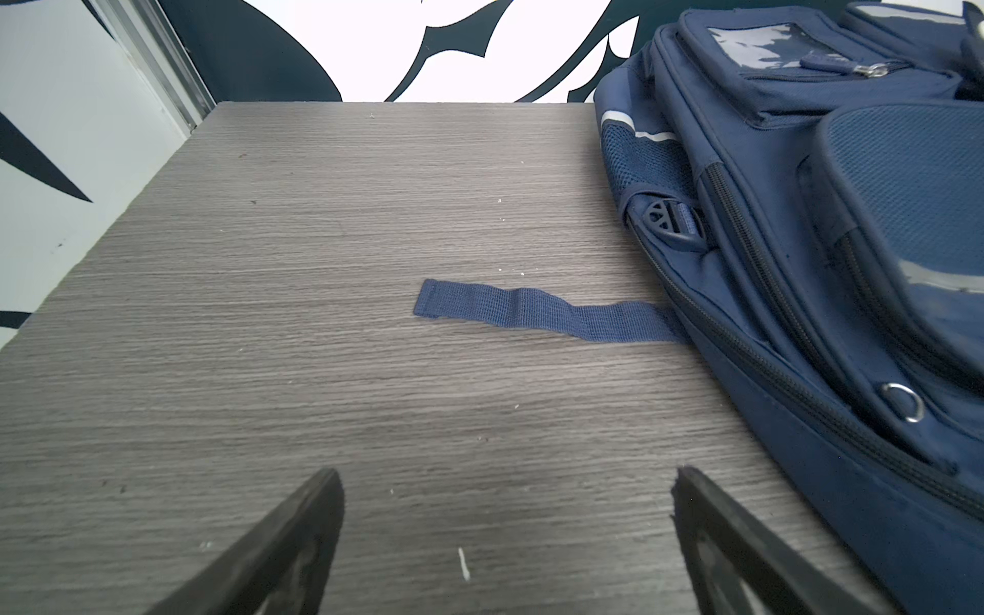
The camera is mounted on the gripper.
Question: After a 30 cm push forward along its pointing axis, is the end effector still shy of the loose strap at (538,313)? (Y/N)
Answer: N

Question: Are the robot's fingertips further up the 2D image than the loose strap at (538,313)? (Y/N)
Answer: N

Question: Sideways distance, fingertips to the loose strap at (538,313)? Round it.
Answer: 2 cm right

